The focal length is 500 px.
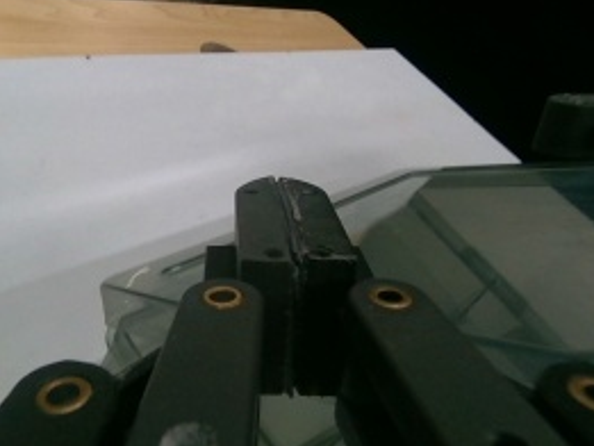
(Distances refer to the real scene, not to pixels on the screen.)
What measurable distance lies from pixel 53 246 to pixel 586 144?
8.97 inches

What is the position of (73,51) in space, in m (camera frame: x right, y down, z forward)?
(-0.152, -0.118, 0.318)

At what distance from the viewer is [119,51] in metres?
0.34

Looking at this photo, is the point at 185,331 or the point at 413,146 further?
the point at 413,146

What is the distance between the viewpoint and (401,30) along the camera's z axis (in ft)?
3.91

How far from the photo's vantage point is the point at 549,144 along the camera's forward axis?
232mm

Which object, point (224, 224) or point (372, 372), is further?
point (224, 224)

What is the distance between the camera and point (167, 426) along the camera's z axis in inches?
1.94

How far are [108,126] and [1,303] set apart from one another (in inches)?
4.72

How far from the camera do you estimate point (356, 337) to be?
7.2 cm

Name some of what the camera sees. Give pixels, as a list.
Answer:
- half-raised lid [542,249]

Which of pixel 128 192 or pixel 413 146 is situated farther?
pixel 413 146

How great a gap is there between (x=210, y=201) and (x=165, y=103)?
0.08 metres

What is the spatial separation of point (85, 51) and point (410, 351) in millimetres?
334

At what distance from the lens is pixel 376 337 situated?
0.219 ft

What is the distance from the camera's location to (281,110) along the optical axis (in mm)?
362

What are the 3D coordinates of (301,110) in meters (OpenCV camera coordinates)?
(0.002, -0.086, 0.378)

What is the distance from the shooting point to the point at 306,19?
56.7cm
